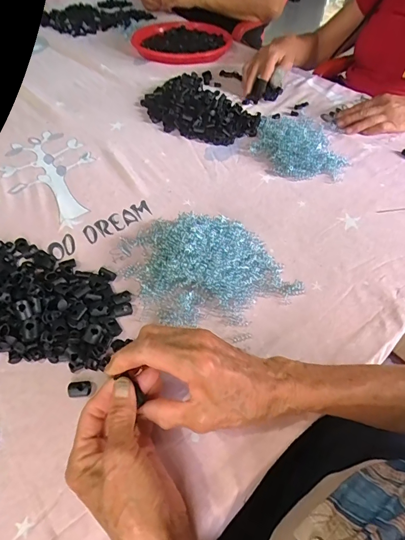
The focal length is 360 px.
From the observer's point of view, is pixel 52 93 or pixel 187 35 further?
pixel 187 35

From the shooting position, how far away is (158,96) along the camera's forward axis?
2.402 ft

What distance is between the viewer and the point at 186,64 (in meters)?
0.84

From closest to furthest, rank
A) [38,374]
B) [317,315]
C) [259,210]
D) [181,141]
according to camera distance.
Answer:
1. [38,374]
2. [317,315]
3. [259,210]
4. [181,141]

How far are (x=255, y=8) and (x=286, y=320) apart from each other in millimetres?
1023

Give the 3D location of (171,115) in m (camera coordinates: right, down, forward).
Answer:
(-0.058, -0.288, 0.678)

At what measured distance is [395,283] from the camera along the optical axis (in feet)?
1.47

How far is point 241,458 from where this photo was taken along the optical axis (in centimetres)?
31.8

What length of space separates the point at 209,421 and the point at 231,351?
5.6cm

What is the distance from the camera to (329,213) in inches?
21.08

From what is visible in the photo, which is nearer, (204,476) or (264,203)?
(204,476)

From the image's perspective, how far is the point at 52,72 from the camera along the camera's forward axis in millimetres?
838

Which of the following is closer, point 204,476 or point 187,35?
point 204,476

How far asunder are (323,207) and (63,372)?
1.364ft

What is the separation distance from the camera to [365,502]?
0.29 m

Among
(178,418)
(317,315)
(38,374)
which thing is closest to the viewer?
(178,418)

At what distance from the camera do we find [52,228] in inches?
19.54

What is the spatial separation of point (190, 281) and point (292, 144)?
0.33m

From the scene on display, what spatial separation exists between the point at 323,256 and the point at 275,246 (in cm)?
6.3

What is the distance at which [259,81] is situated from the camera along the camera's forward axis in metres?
0.74

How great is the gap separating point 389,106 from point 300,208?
313 mm

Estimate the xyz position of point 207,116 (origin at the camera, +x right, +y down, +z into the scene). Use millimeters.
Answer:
(10, -277, 656)

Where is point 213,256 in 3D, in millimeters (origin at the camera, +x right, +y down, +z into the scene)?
(13, -15, 420)
